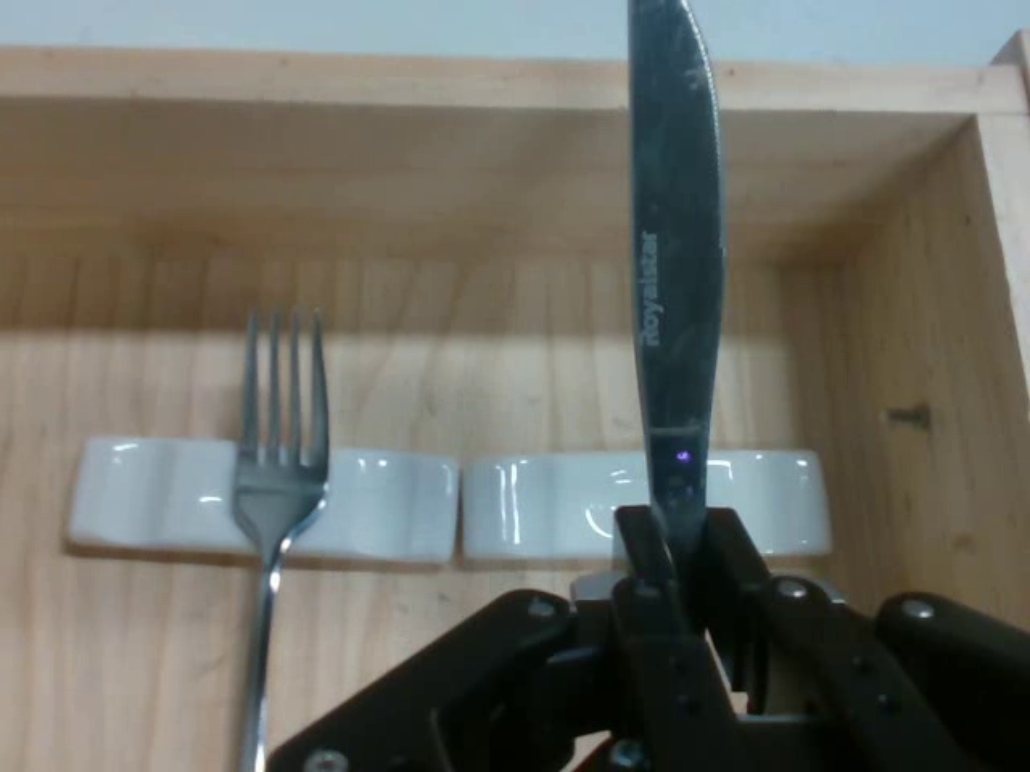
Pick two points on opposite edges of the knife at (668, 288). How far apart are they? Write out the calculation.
Actual span ≈ 1.5 cm
Opposite edges: (635, 289), (724, 288)
Span in pixels = √((724 − 635)² + (289 − 288)²) = 89 px
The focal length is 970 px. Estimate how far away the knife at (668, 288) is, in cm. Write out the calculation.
Depth = focal length × actual span / span in pixels = 970 × 1.5 / 89 = 16.3 cm
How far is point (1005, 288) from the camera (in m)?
0.246
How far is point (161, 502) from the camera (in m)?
0.293
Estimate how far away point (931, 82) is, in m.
0.262
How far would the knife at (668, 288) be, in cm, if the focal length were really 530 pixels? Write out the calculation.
Depth = focal length × actual span / span in pixels = 530 × 1.5 / 89 = 8.9 cm
